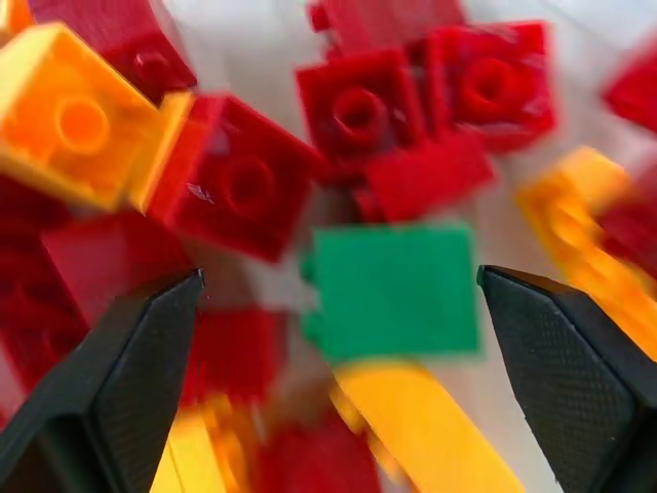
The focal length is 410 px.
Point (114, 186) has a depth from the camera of 9.6 centimeters.
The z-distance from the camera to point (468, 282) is 9.7 centimeters.
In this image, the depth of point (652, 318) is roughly 10.3 centimeters.
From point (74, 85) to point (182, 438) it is 8.5 centimeters.
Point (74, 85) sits 8.6 centimeters from the camera.
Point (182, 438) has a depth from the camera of 9.9 centimeters.
